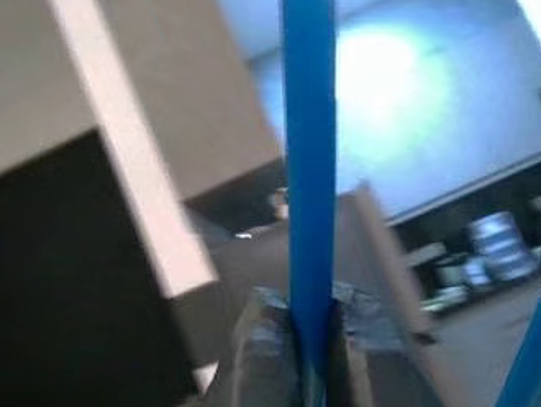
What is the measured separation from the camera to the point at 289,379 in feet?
0.250

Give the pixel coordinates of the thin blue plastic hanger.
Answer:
(302, 81)

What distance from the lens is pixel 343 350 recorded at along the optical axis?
84mm

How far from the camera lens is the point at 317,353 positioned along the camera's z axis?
88mm

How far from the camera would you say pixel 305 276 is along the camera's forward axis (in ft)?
0.297
